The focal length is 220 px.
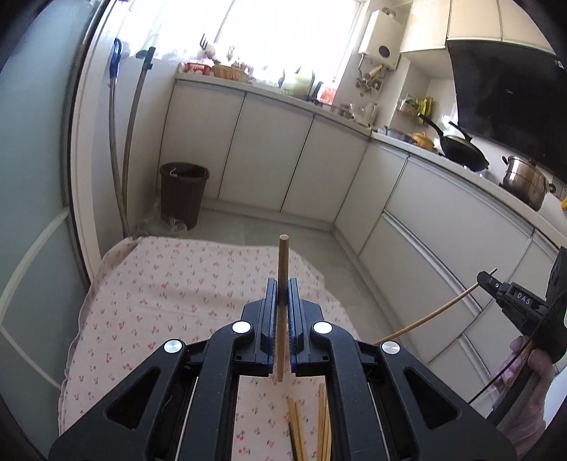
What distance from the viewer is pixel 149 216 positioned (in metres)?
0.963

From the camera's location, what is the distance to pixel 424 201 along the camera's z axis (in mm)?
814

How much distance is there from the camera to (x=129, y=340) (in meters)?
0.287

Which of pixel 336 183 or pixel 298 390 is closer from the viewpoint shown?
pixel 298 390

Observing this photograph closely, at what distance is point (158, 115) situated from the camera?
0.830 meters

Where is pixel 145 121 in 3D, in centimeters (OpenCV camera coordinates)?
(-58.8, -46.9, 70.9)

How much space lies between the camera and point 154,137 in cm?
88.1

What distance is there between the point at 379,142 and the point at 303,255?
816 mm

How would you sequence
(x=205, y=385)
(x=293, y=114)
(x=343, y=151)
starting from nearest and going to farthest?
(x=205, y=385) → (x=293, y=114) → (x=343, y=151)

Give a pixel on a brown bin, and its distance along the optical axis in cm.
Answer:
[184, 193], 92.4 cm

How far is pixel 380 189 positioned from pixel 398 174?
14.7cm

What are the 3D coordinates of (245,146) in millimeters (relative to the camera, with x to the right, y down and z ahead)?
(-210, -468, 1136)

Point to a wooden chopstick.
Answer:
[282,259]

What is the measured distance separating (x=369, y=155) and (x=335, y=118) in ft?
1.033

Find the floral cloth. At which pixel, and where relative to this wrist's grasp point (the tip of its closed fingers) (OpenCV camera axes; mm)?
[170, 284], offset (-254, 83, 306)

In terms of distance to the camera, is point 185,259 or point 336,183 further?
point 336,183

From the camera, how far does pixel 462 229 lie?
0.617 m

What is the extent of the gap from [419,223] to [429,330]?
1.506ft

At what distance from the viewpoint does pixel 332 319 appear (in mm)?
513

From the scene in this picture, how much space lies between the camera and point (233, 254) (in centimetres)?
60.3
